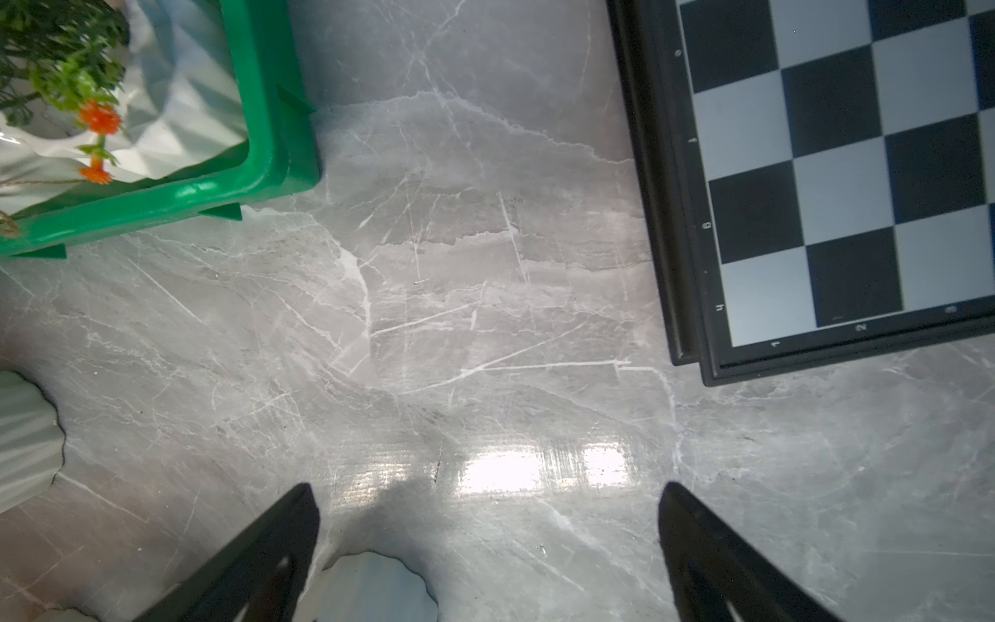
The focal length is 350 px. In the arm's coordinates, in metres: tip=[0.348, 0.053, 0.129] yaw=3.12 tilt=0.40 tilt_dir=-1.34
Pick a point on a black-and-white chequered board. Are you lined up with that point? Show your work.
Black-and-white chequered board: pixel (840, 161)
Going straight down, the gripper lands at: (510, 378)
Gap right in the picture ≈ 0.143 m
Gap up in the picture ≈ 0.105 m
Picture right, in the arm's axes = (cos(yaw), sin(yaw)) = (cos(3.12), sin(3.12)) = (-1.000, 0.022)
Picture up, in the arm's axes = (-sin(yaw), cos(yaw)) = (-0.022, -1.000)
Move = gap right × picture right + gap up × picture up = 0.143 × (-1.000, 0.022) + 0.105 × (-0.022, -1.000) = (-0.145, -0.102) m
Target = tip + move = (0.348, 0.053) + (-0.145, -0.102) = (0.203, -0.049) m
Distance to move = √((-0.145)² + (-0.102)²) = 0.177 m
Lined up (within 0.02 m)? 0.177 ≥ 0.02, so no
